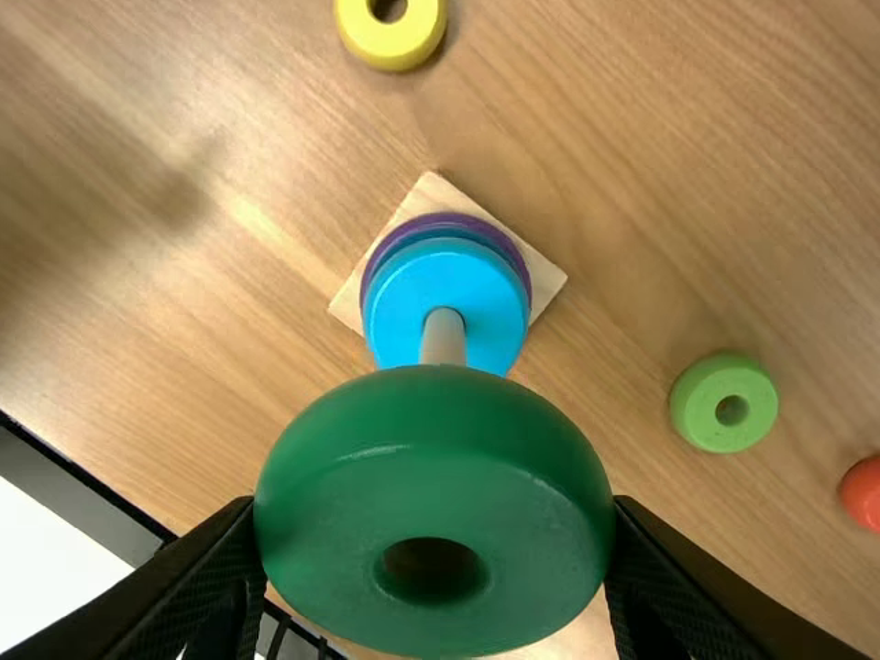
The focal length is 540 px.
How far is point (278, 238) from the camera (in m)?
0.269
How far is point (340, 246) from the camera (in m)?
0.270
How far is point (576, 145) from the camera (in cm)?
25.5
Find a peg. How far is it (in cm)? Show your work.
Location: (443, 336)
Endpoints: (422, 335), (465, 338)
Size in the image = sqrt((465 - 422)**2 + (338 - 335)**2) = 43 px
Real size ~ 1.4 cm
Depth = focal length * real size / size in the image = 540 * 1.4 / 43 = 17.6 cm
